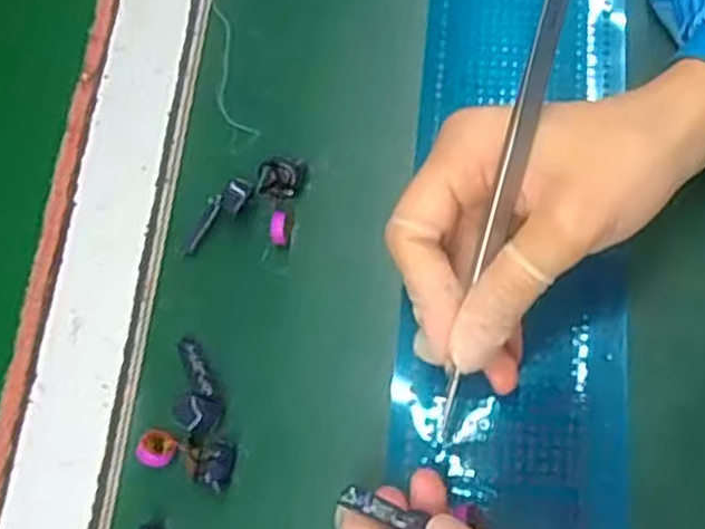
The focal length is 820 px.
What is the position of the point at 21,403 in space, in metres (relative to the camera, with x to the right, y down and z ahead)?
(-0.116, 0.048, 0.329)

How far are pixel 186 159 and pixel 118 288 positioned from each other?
0.186 feet

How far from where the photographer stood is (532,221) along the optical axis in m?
0.242

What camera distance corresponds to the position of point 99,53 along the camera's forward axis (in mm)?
365

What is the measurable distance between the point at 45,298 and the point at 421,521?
17.0cm

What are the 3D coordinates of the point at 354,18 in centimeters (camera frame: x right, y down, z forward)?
(0.1, -10.6, 34.7)

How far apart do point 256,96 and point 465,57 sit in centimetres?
8.8

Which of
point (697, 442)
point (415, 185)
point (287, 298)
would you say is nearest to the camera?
point (415, 185)

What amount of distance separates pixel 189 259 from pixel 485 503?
0.144 m

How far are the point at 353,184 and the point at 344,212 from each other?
0.012 m

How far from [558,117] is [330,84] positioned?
0.388ft

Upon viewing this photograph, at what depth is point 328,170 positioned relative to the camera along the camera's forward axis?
1.083 feet

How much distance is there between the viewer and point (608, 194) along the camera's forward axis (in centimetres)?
23.8

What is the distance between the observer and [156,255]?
1.109 ft

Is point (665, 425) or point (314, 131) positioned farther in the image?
point (314, 131)

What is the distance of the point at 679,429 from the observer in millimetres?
288

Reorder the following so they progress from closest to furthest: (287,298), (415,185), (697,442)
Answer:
(415,185) < (697,442) < (287,298)

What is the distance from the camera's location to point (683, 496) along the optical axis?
0.925 feet

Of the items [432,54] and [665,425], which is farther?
[432,54]

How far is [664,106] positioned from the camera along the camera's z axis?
9.89 inches

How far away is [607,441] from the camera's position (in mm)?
291

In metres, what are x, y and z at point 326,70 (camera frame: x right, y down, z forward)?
(-0.010, -0.081, 0.342)

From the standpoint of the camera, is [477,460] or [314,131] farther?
[314,131]
